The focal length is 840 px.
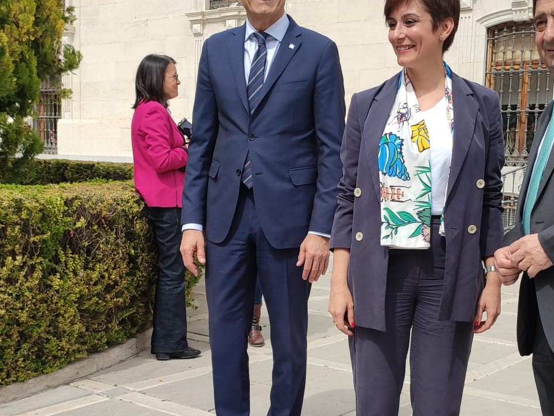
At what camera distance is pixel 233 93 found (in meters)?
3.77

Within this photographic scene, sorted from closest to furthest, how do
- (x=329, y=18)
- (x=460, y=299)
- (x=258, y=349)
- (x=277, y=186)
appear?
1. (x=460, y=299)
2. (x=277, y=186)
3. (x=258, y=349)
4. (x=329, y=18)

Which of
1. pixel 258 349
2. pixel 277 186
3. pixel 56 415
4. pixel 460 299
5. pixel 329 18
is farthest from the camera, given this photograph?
pixel 329 18

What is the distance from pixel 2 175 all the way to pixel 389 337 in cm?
523

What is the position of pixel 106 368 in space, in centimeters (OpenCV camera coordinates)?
(-115, 109, 579)

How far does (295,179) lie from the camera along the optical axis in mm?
3681

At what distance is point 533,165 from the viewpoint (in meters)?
2.66

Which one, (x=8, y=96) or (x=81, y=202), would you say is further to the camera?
(x=8, y=96)

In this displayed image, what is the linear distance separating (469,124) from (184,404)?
9.13ft

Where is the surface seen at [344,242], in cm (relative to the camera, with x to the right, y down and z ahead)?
(25, 12, 303)

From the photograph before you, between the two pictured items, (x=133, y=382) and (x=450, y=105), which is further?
(x=133, y=382)

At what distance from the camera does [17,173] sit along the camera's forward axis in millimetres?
7363

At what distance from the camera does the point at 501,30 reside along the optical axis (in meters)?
15.4

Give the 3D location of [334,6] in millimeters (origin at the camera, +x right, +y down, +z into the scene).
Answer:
(1189, -4024, 17456)

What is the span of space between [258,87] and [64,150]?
20.1 meters

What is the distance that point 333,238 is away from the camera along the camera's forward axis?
10.1ft

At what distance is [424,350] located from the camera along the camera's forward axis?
9.50ft

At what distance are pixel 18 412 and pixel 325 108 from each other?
2.50 m

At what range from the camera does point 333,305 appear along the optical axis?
3.01m

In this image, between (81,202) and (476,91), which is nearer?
(476,91)

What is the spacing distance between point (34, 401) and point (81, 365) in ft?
1.91

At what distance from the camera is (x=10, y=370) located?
5017 millimetres

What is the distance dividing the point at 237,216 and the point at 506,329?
163 inches
